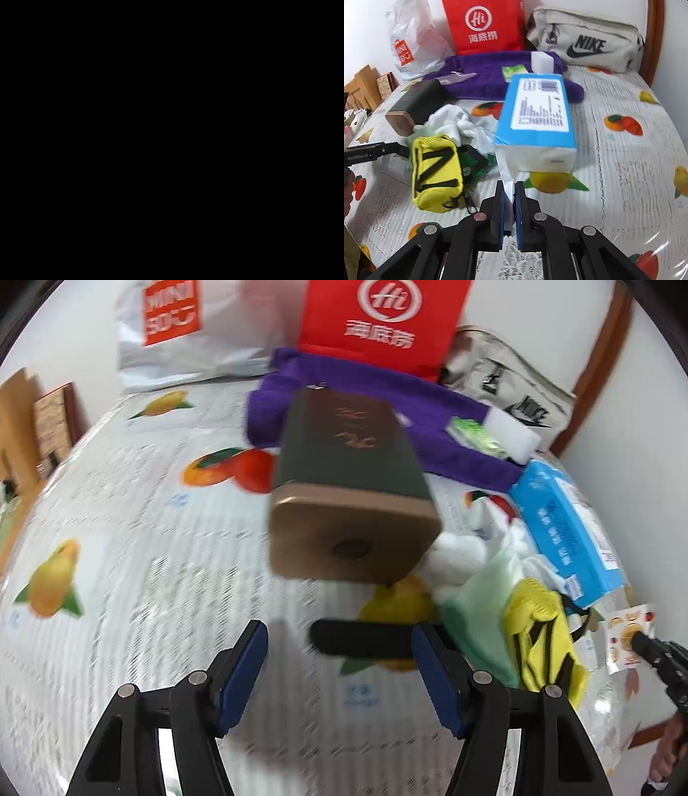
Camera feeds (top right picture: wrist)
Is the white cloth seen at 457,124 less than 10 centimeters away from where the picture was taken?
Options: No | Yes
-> No
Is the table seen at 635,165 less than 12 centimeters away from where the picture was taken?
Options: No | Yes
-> No
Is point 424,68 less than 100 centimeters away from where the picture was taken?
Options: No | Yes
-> Yes
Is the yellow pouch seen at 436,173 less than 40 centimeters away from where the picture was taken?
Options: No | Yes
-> Yes
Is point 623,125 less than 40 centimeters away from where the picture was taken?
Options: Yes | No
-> Yes
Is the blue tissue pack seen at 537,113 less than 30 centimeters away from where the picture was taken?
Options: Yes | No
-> Yes
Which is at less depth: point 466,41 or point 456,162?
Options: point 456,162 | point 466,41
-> point 456,162
